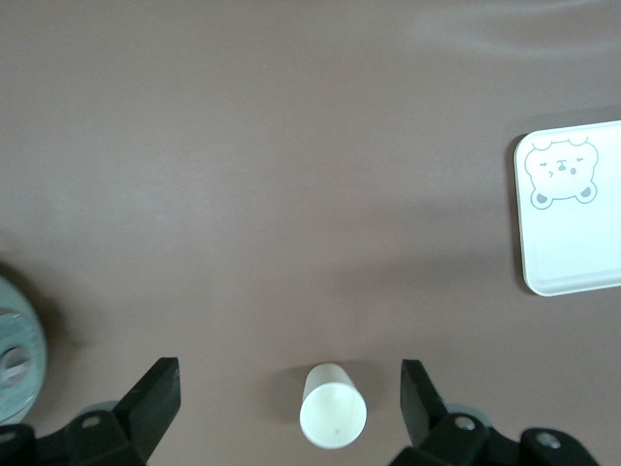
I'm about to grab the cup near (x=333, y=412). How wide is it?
My estimate is 7.5 cm.
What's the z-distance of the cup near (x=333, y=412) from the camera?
Approximately 43.1 cm.
